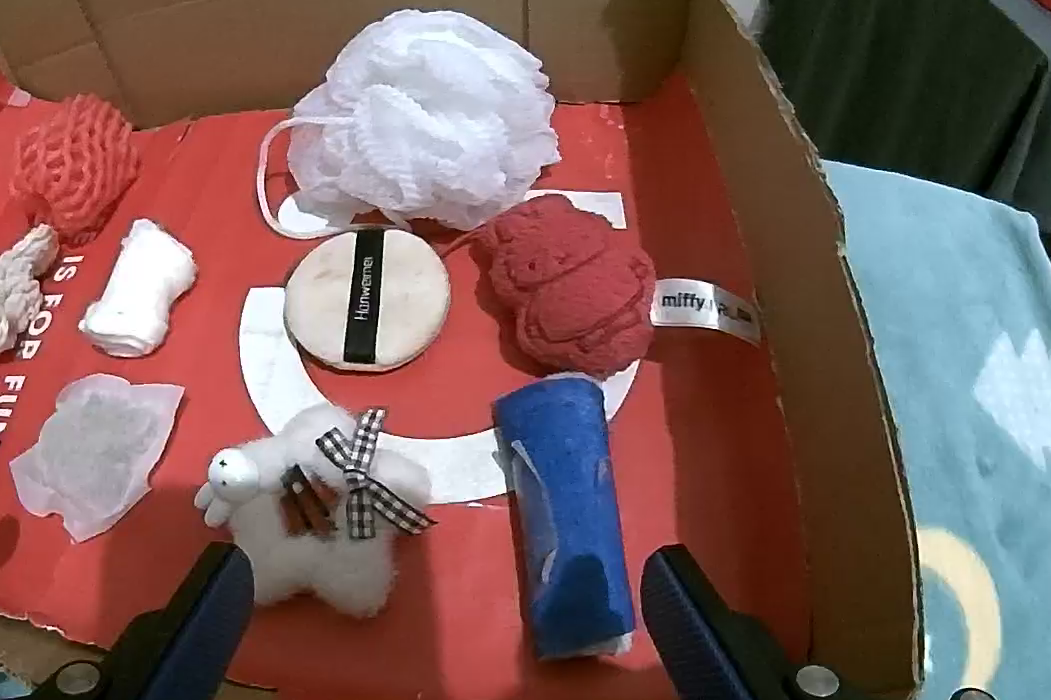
> For the fluffy white toy sheep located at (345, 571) to be kept by the crop, which half of the frame should be trimmed off, right or left?
A: right
B: left
A: right
> Suppose the blue roll is dragged straight away from the fluffy white toy sheep. Which way does it move in the camera's view, left or right?
A: right
B: left
A: right
